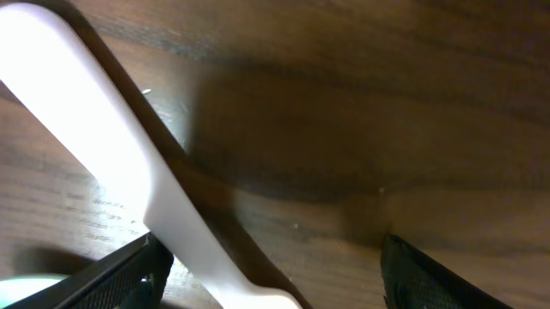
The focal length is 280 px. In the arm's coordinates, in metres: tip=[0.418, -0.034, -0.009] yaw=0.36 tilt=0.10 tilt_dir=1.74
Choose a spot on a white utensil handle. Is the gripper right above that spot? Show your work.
White utensil handle: pixel (54, 76)
Where the gripper would land: (271, 251)
Offset right in the image ~ -0.058 m
Offset up in the image ~ 0.059 m
Image right, in the arm's axes = (cos(yaw), sin(yaw)) = (cos(0.36), sin(0.36)) = (0.936, 0.352)
Image up, in the arm's axes = (-sin(yaw), cos(yaw)) = (-0.352, 0.936)
Move = offset right * image right + offset up * image up = -0.058 * (0.936, 0.352) + 0.059 * (-0.352, 0.936) = (-0.075, 0.035) m
Target = tip + move = (0.418, -0.034) + (-0.075, 0.035) = (0.343, 0.001) m
Length of the move = sqrt((-0.075)**2 + 0.035**2) = 0.083 m
Lined up (within 0.02 m)? 0.083 >= 0.02, so no
